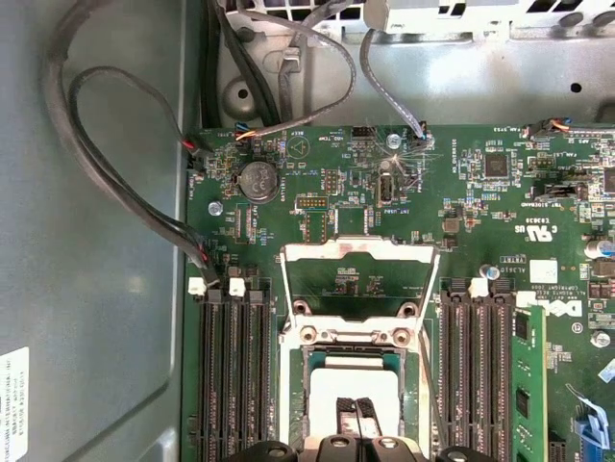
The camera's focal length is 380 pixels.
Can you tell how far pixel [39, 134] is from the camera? 4.2in.
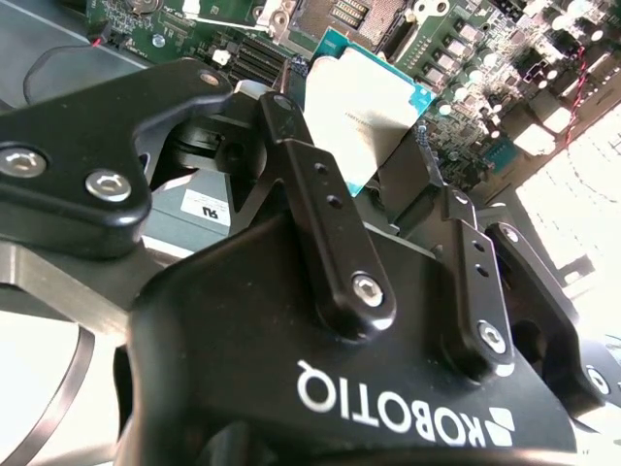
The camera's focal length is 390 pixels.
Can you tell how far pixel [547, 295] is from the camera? 4.5in.
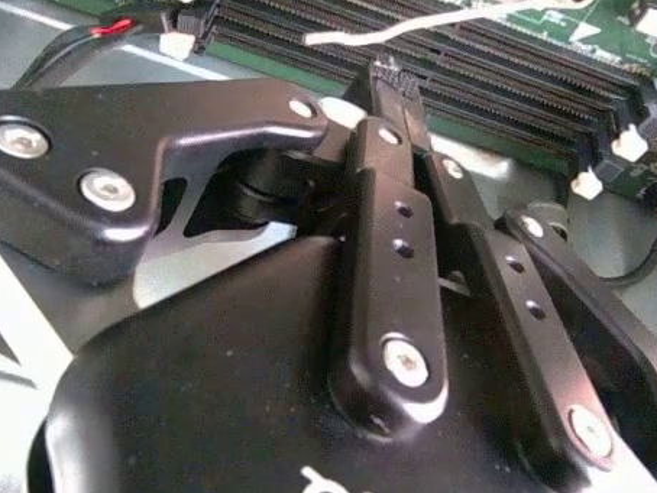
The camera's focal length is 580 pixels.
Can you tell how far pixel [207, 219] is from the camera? 4.7in.
